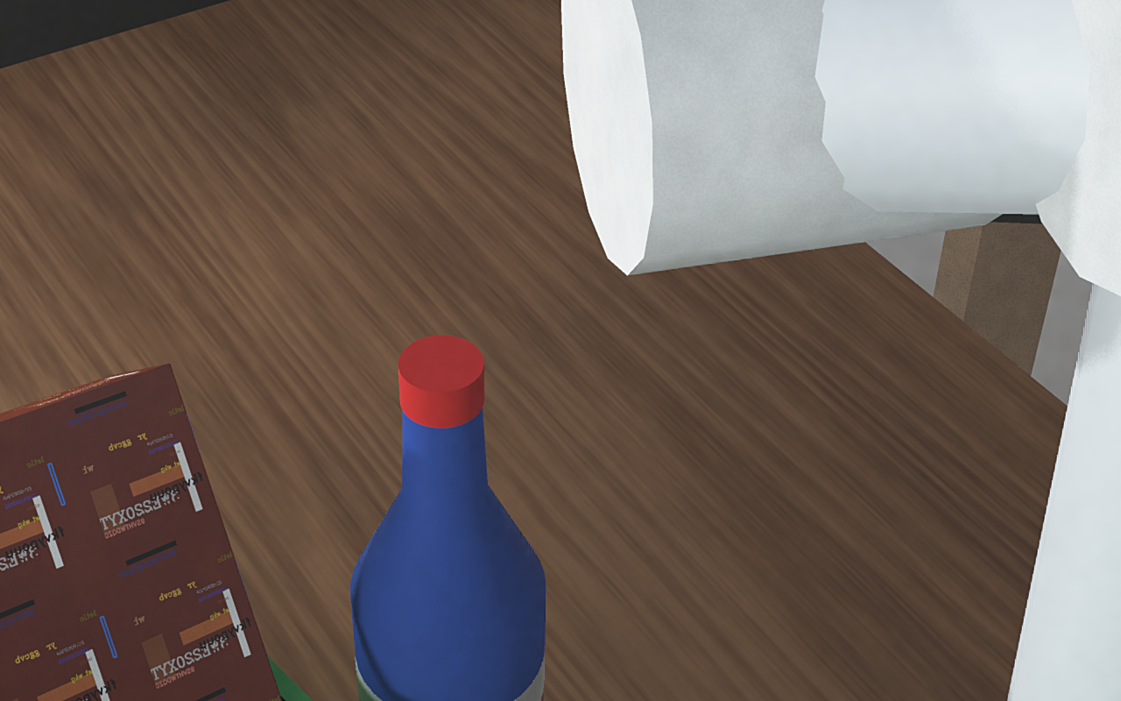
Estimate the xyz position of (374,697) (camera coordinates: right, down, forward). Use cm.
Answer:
(-7.3, 13.6, 74.7)

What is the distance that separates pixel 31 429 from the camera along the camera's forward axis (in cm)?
64.7

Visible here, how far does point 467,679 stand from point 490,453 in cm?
34.8

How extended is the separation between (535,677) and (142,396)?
19.5 centimetres

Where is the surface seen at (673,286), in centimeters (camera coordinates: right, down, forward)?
(7.0, -4.0, 117.6)

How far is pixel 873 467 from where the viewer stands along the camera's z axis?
3.476 ft

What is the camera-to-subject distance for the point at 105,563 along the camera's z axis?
0.659 metres

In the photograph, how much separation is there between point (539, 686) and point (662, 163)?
0.292 m

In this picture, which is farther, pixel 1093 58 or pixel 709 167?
pixel 709 167

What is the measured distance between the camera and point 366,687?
0.750 m

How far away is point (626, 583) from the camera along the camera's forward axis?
99.2 centimetres

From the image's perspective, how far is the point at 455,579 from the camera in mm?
703

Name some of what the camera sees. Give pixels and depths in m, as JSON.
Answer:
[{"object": "bottle", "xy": [447, 555], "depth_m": 0.699}]

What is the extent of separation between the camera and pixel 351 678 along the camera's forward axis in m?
0.941

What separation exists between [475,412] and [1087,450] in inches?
8.39

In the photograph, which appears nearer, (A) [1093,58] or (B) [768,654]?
(A) [1093,58]

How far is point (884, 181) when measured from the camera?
55.0cm

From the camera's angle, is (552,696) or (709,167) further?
(552,696)
